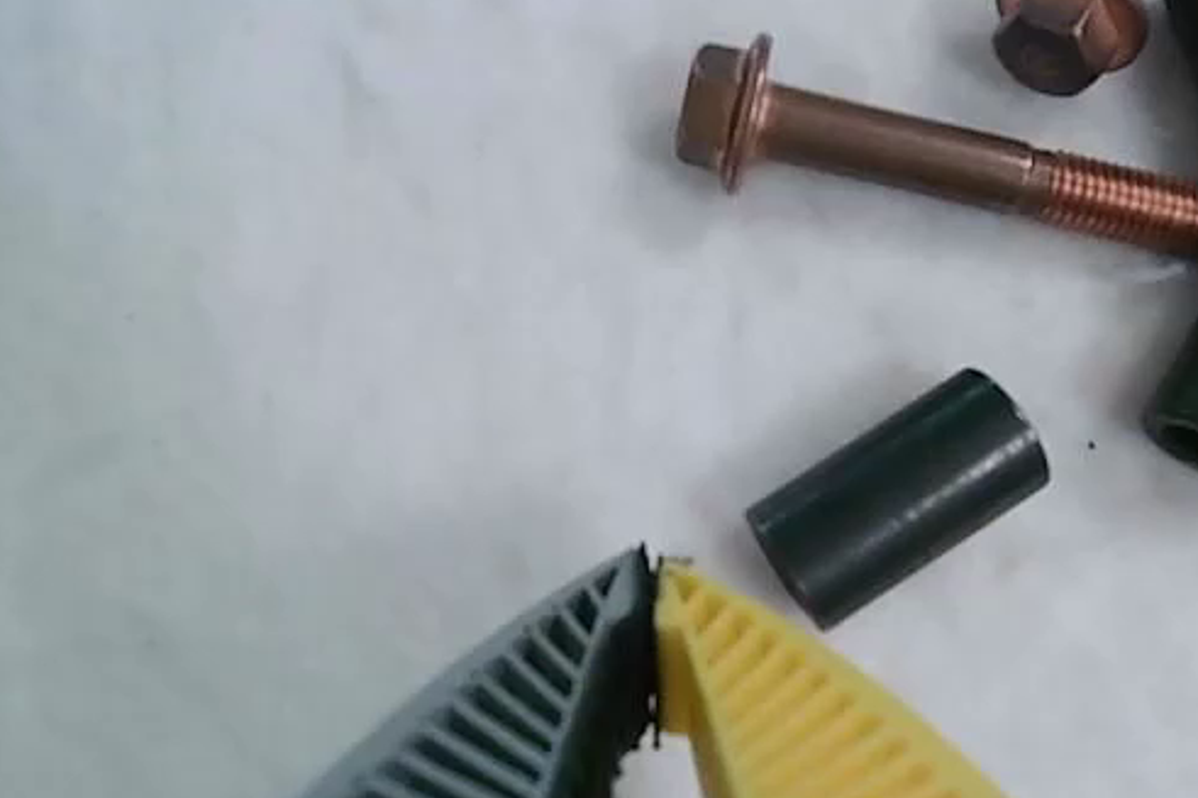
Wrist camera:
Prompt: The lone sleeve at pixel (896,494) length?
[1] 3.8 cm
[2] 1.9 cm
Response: 1

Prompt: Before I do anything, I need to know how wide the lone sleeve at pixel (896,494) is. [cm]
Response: 1.9 cm.

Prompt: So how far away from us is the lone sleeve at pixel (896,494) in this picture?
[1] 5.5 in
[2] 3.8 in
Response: 1

